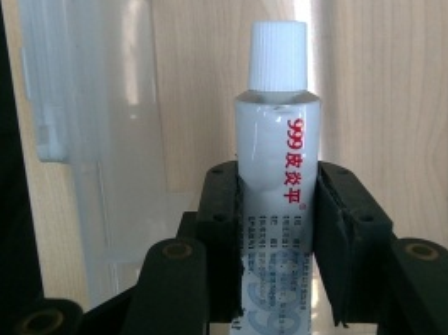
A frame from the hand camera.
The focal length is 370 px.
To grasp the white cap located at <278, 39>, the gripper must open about 14 mm.
